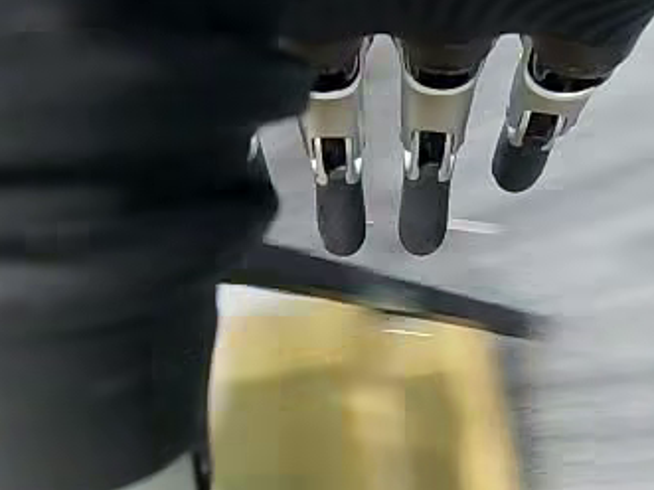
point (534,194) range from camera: 66.5 cm
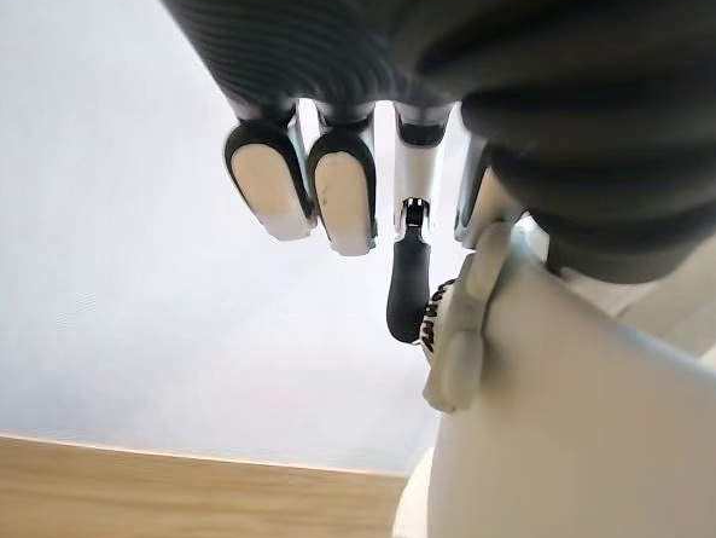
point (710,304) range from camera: 9.7 cm
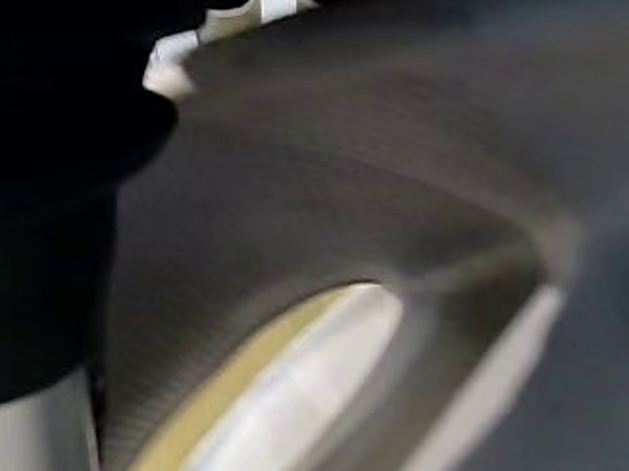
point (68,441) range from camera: 6.4 cm
